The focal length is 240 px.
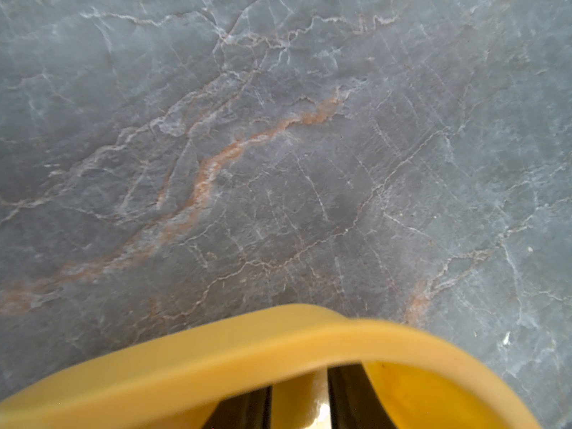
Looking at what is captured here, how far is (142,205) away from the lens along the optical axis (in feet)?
0.33

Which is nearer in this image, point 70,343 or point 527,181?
point 70,343

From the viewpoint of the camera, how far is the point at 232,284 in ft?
0.34

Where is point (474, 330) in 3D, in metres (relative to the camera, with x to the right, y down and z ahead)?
(0.096, 0.055, 0.119)

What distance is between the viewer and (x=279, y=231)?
0.11 metres

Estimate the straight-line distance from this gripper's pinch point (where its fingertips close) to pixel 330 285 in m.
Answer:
0.03

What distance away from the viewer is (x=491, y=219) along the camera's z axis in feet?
0.41

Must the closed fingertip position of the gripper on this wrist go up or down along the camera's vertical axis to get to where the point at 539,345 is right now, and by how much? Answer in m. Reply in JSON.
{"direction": "down", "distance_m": 0.018}

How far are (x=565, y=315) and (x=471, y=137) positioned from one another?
107 mm

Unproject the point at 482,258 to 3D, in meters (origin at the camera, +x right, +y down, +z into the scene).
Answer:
(0.105, 0.022, 0.123)

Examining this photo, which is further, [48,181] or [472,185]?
[472,185]

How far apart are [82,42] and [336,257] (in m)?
0.14

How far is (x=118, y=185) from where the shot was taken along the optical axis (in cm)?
10.0

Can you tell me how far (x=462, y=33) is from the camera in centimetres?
13.4

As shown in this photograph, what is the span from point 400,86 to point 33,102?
16.5cm

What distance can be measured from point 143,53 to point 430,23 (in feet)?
0.50

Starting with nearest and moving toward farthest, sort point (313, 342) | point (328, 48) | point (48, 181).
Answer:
point (313, 342), point (48, 181), point (328, 48)

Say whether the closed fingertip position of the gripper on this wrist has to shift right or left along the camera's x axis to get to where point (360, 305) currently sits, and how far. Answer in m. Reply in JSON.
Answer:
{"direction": "right", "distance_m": 0.030}

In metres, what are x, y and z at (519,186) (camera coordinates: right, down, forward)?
(0.135, -0.015, 0.131)

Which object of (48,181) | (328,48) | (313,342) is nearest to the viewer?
(313,342)

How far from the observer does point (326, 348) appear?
0.247 feet

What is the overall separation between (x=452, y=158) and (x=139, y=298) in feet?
0.53

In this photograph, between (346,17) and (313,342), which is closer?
(313,342)

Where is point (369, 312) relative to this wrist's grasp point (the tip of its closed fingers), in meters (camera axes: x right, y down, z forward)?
(0.035, -0.005, 0.015)

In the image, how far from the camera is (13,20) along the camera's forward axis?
0.10 meters

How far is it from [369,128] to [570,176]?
13.5 cm

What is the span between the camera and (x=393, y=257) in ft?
0.38
